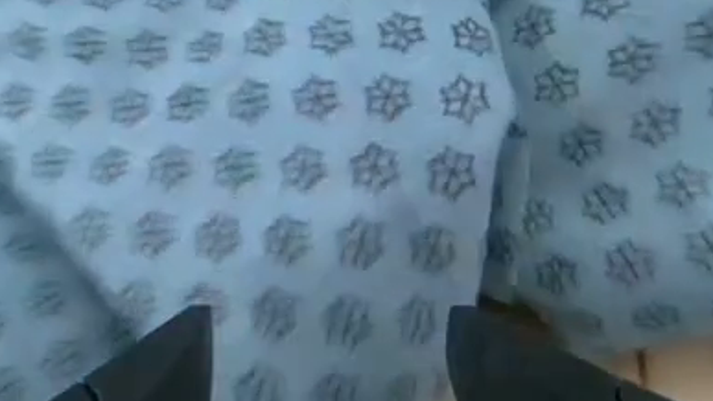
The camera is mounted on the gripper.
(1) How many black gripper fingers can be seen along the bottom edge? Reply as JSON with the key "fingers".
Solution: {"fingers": 2}
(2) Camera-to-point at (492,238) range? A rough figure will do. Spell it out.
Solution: One hundred forty-one millimetres
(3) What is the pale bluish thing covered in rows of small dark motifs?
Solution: It looks like a piece of patterned fabric, printed with small star-like or flower-like shapes.
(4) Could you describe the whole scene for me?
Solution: A pale bluish fabric-like material with rows of dark star-like motifs fills most of the view, with visible folds or edges at the left and right. Two dark gripper fingers reach in from the bottom, and a bit of tan surface shows in the lower right corner. The picture is rather blurry.
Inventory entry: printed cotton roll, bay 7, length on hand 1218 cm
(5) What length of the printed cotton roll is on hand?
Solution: 1218 cm
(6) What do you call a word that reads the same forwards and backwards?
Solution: A palindrome
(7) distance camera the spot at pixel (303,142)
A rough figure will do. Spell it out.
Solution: One hundred twenty-six millimetres
